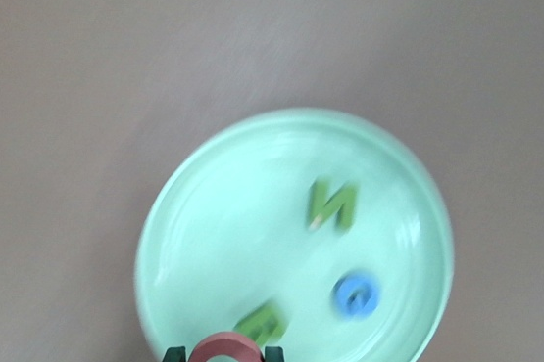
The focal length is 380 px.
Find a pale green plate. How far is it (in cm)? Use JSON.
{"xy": [228, 239], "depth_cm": 25.2}
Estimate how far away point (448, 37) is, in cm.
24.8
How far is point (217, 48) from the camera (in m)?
0.237
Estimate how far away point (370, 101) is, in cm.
25.0
